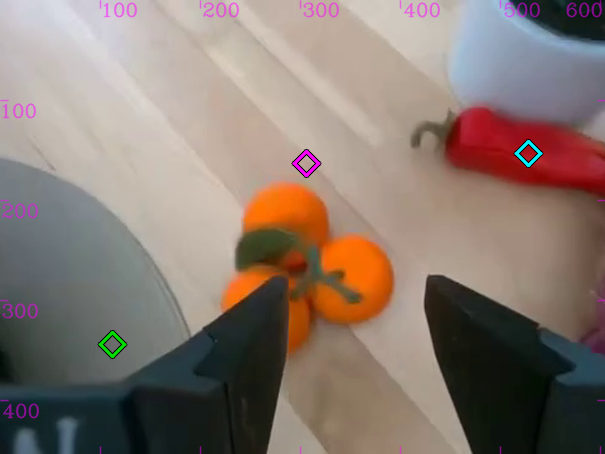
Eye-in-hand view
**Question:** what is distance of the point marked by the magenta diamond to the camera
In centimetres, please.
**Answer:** ~25.6 centimeters

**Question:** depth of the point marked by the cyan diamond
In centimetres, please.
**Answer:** ~21.4 centimeters

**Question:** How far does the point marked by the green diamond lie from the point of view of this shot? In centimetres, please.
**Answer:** ~23.2 centimeters

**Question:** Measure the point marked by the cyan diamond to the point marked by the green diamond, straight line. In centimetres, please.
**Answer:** ~25.4 centimeters

